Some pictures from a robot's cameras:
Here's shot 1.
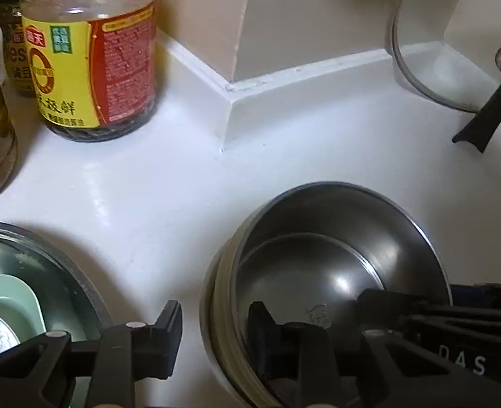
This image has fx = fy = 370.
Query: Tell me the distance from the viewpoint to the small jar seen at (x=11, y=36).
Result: 0.263 metres
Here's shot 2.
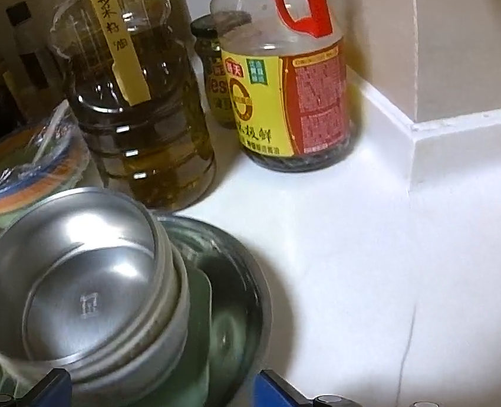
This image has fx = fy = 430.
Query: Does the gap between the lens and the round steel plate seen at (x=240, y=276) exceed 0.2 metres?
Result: yes
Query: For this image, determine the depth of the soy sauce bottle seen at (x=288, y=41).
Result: 0.341 metres
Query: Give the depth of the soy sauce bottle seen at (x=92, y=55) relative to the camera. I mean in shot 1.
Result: 0.228 metres
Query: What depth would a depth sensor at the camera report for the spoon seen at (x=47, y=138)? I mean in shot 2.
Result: 0.448 metres
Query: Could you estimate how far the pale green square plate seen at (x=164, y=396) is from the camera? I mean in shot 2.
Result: 0.242 metres
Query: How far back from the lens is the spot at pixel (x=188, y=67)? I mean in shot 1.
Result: 0.303 metres
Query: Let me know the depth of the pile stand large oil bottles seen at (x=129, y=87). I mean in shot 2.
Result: 0.319 metres
